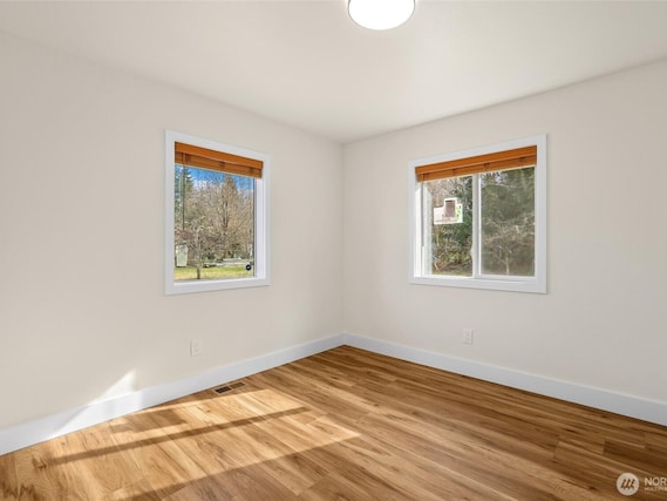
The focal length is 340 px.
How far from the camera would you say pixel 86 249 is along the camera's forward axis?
239cm

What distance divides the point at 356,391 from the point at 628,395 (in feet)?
6.57

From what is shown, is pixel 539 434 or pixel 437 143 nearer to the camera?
pixel 539 434

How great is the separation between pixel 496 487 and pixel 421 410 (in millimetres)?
848

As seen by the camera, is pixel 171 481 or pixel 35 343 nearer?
pixel 171 481

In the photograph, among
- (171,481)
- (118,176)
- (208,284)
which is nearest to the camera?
(171,481)

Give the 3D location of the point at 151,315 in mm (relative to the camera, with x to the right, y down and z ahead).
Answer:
(-1398, 498, 2690)

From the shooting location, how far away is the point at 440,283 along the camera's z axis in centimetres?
336

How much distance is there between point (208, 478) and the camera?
6.01 feet

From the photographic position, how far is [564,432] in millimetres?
2147

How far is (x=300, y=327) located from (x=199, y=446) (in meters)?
1.75

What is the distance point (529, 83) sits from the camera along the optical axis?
8.42ft

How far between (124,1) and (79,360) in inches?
86.6

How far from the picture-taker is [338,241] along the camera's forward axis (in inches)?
165

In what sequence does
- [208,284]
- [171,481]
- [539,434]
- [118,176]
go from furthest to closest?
[208,284], [118,176], [539,434], [171,481]

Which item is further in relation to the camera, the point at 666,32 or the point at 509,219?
the point at 509,219

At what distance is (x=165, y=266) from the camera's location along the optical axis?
2.74m

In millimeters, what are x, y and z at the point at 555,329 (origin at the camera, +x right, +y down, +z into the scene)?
(1805, 637, 2660)

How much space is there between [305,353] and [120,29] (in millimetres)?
3145

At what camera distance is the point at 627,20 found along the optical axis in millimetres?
1834

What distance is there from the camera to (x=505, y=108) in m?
2.91

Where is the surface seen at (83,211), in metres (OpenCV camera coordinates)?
(-1.69, -0.26, 2.38)

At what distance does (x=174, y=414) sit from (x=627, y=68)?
13.5 ft
